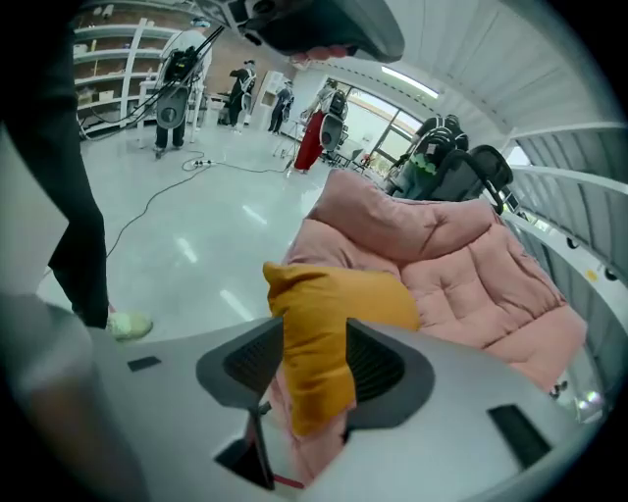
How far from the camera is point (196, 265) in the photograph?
2.069 feet

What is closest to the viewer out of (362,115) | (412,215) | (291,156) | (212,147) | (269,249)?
(412,215)

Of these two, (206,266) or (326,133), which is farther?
(326,133)

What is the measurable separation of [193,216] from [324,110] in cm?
184.2

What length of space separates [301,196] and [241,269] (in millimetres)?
1102

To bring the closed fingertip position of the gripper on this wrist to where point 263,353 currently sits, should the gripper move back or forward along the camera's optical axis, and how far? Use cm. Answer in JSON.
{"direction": "back", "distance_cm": 2.6}

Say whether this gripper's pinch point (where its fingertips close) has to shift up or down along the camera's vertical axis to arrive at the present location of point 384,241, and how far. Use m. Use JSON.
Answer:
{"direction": "up", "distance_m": 0.070}

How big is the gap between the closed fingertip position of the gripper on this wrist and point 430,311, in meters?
0.472

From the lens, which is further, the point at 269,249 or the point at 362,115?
the point at 362,115

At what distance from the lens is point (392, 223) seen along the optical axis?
0.395 metres

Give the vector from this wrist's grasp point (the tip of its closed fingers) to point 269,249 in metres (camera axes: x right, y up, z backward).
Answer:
(-0.269, 0.038, -0.812)

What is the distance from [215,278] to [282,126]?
15.995ft

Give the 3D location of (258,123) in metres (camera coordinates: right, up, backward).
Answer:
(-1.566, 3.594, -3.388)

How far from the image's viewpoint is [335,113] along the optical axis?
4.786 ft

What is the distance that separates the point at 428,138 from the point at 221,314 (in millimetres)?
1730

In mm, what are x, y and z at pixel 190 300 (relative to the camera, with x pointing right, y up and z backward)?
(-537, -236, -523)

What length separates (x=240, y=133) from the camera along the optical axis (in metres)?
2.481

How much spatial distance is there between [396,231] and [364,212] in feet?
0.421

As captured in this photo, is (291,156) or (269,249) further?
(291,156)

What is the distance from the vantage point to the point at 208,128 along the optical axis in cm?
205.2

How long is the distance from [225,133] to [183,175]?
79.43 inches

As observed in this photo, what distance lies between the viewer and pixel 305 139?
5.791 ft

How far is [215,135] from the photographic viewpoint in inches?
74.12

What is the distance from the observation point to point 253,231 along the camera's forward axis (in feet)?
3.107

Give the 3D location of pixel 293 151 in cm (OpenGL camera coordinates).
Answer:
(-34.7, 176.3, -243.3)

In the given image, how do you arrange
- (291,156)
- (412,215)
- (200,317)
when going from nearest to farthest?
(412,215) → (200,317) → (291,156)

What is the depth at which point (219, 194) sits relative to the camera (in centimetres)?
101.7
